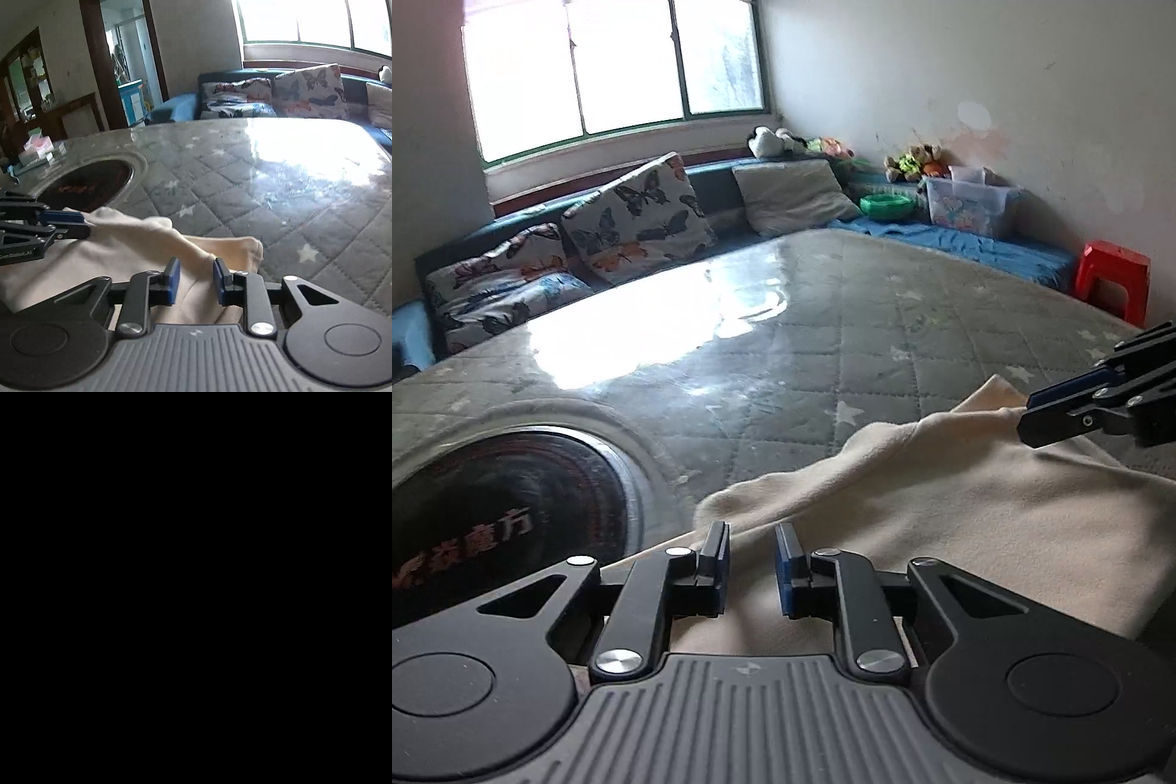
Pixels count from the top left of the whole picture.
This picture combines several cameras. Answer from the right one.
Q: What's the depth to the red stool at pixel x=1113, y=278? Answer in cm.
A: ~126.4 cm
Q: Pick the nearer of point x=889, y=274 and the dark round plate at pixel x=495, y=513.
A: The dark round plate at pixel x=495, y=513
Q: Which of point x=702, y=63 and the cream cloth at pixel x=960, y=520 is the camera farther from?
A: Point x=702, y=63
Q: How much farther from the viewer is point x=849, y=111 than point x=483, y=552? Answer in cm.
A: ~215.8 cm
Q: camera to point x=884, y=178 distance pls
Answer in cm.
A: ~221.4 cm
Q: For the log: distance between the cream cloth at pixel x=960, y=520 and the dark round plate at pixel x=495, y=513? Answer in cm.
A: ~24.6 cm
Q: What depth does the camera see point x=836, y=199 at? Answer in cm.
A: ~217.2 cm
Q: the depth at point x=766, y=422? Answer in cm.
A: ~26.6 cm
